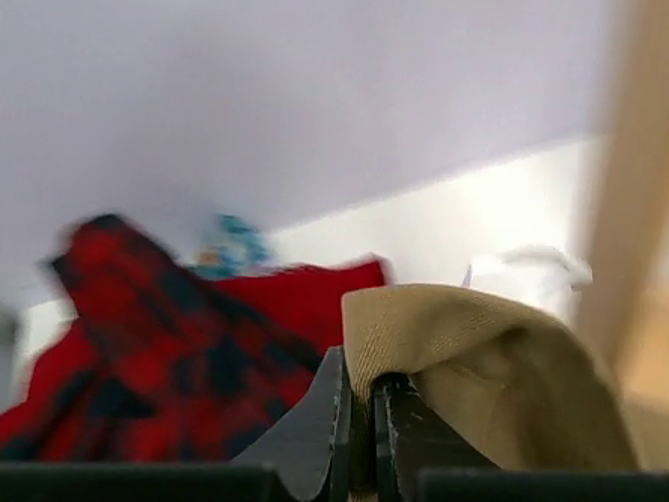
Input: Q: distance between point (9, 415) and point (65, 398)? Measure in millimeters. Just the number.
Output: 81
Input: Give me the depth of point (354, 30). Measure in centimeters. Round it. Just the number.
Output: 63
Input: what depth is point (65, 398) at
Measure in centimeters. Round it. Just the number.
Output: 56
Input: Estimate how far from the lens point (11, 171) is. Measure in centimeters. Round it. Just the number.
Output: 66
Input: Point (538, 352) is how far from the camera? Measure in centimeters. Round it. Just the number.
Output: 14
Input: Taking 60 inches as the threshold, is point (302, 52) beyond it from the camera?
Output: No.
